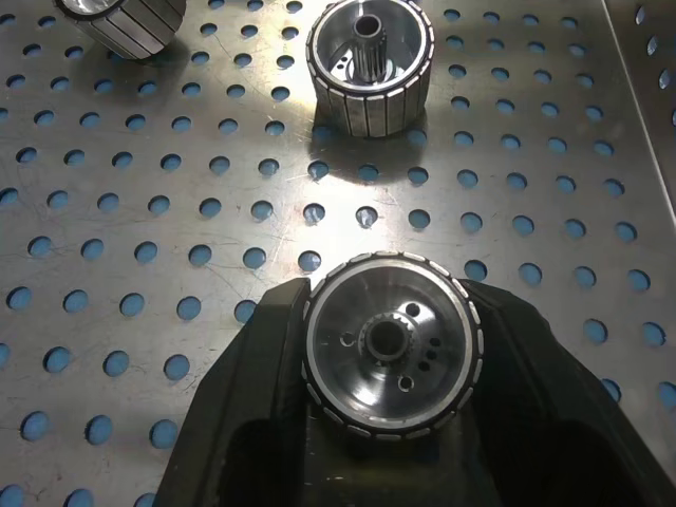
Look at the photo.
Say how much deeper pixel 127,167 sits than pixel 271,354. Reply in plain English.
=> Just about 61mm.
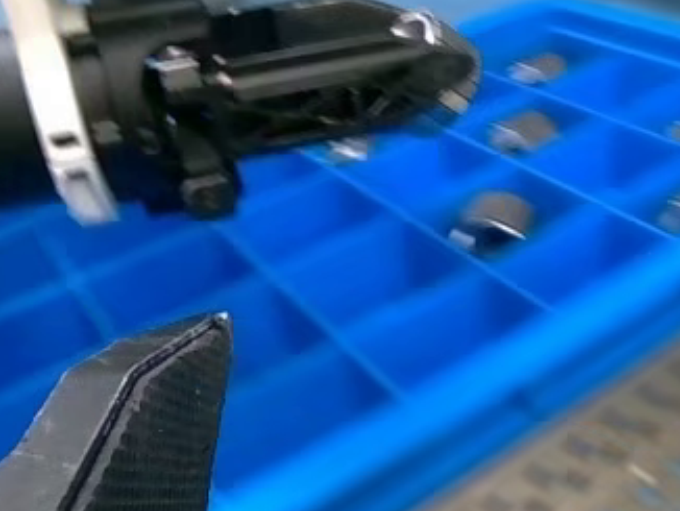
Say how much deeper pixel 633,207 sits than pixel 192,103. Reply in plain English.
=> Just about 69mm.
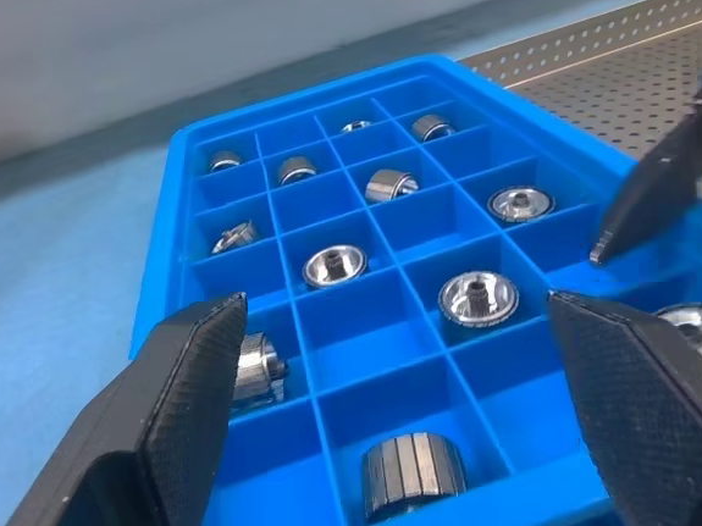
Say how much deeper pixel 624,48 sits than pixel 369,150. Reply in plain English.
=> Just about 119mm.
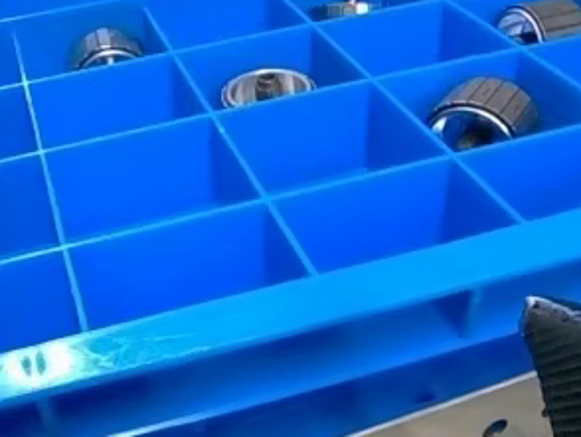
Say how much deeper pixel 216,204 sits than pixel 483,222. Reply in plain English.
=> Just about 36mm.
